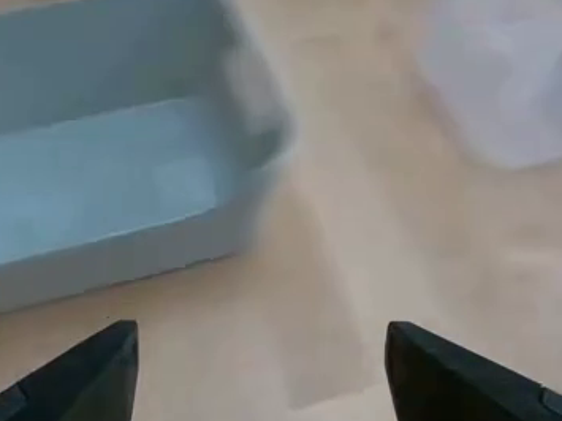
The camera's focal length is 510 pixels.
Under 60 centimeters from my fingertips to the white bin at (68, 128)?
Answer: yes
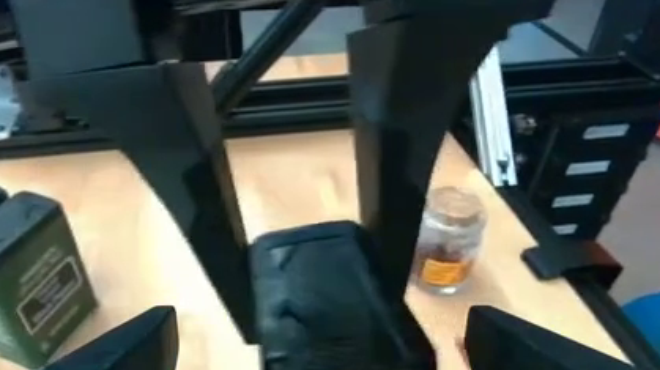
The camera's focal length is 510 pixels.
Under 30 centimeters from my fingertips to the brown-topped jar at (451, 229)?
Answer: yes
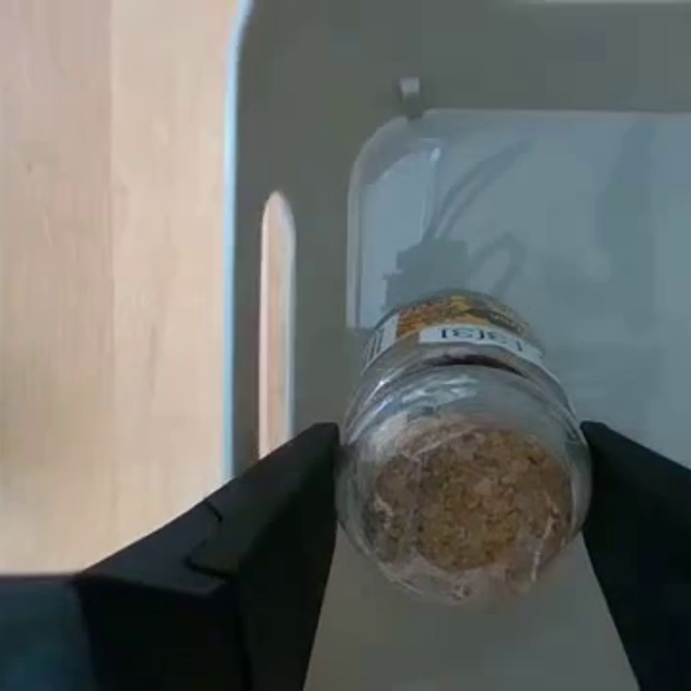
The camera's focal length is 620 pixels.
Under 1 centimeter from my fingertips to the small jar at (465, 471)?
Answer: no
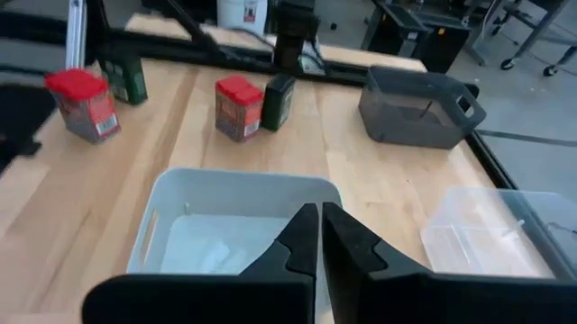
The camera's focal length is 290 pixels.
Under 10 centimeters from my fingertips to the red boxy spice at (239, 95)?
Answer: no
